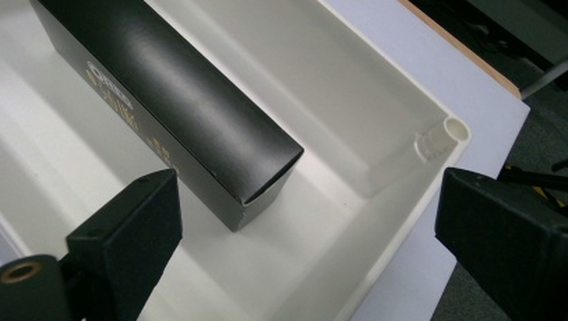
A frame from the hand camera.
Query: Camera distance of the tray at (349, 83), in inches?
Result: 8.5 inches.
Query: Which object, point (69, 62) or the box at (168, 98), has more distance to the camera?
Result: Point (69, 62).
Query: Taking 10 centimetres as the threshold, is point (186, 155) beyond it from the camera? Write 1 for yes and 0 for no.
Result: 1
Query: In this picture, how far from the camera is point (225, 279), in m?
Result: 0.181 metres.
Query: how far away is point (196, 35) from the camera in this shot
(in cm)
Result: 26.4 centimetres.
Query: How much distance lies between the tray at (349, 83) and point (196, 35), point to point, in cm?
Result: 14.3 centimetres.
